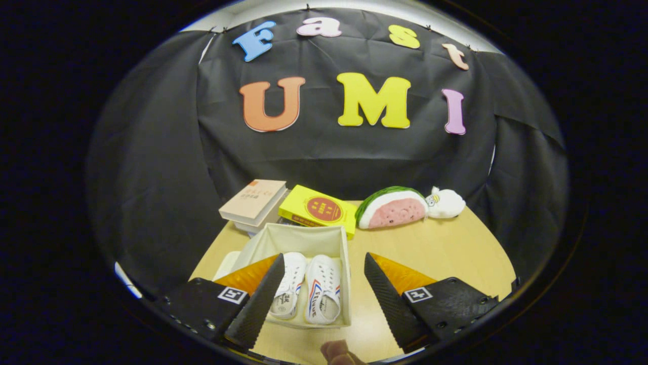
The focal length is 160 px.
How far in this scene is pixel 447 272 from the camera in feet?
1.031

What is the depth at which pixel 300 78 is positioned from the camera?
0.561 m

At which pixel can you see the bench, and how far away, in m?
[446, 253], 0.391 m

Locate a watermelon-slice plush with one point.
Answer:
(392, 208)

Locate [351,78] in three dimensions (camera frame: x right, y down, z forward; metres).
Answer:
(0.101, -0.546, 0.562)

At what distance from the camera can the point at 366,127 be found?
67.2cm

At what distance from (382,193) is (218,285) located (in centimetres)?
55.2

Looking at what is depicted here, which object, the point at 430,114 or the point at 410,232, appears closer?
the point at 410,232

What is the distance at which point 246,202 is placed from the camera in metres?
0.488

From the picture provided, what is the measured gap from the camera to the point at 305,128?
2.193 ft

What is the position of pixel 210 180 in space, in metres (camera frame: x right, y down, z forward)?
(-0.644, -0.040, 0.716)

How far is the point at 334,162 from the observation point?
29.25 inches

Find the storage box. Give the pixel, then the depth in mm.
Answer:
(298,244), 384 mm

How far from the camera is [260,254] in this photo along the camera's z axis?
0.303 meters

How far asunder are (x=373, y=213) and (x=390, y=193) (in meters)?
0.101

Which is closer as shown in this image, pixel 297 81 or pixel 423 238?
pixel 423 238

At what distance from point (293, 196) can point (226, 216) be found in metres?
0.245

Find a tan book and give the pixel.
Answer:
[251, 200]

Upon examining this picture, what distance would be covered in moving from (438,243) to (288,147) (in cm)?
75.9

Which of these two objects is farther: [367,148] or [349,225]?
[367,148]

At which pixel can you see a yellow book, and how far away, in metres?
(320, 210), 0.534 metres

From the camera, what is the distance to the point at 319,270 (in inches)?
12.51

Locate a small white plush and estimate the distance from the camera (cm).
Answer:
(446, 203), 53.5 cm
